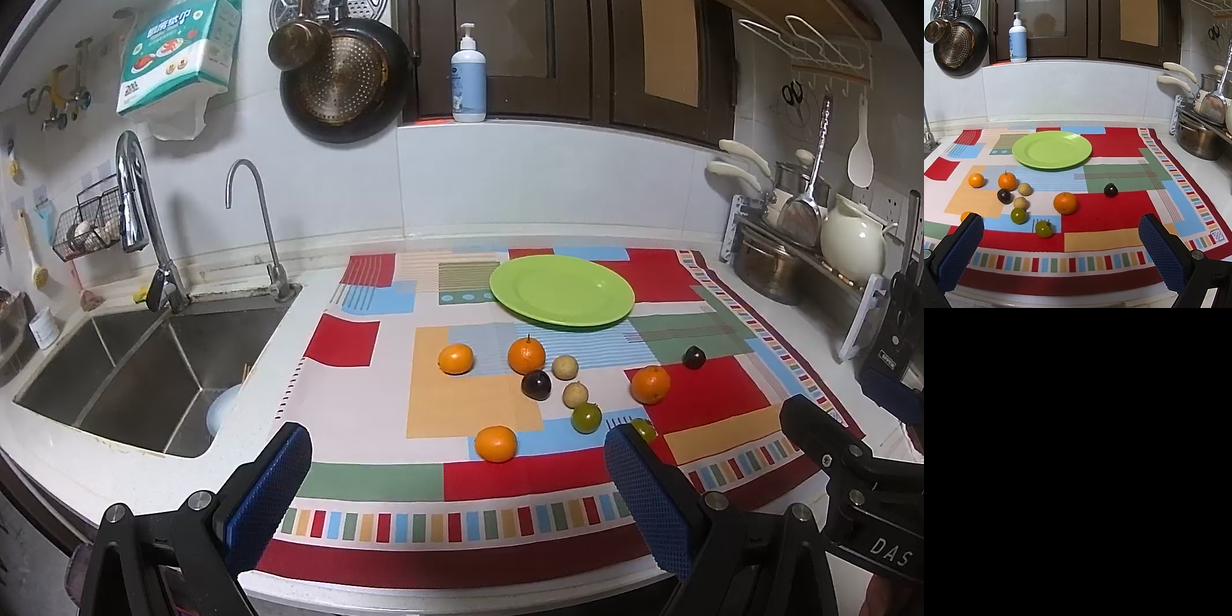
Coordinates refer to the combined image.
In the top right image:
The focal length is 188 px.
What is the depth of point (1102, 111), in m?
0.643
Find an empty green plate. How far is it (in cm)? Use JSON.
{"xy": [1052, 149], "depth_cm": 53.6}
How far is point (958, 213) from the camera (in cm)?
31.5
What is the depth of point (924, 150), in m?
0.581
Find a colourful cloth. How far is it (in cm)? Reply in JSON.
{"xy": [1113, 208], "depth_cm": 34.0}
